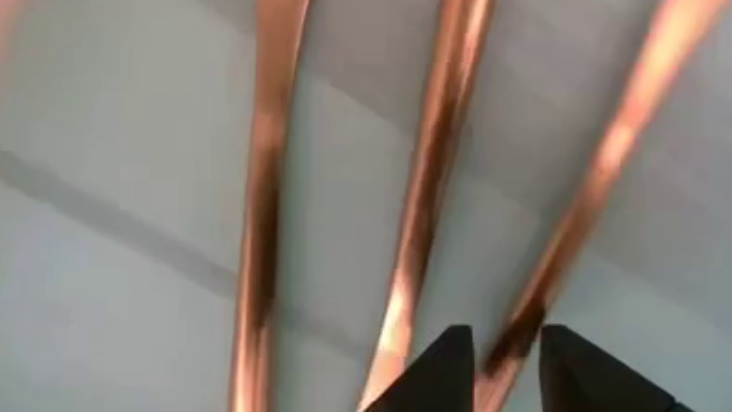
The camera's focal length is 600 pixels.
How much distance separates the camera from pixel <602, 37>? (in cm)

9.8 centimeters.

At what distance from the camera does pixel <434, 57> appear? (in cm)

10.0 centimeters.

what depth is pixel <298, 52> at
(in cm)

10.1 centimeters.

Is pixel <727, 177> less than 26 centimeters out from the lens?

Yes.

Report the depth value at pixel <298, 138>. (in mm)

106 millimeters.

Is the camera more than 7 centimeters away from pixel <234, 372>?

Yes.

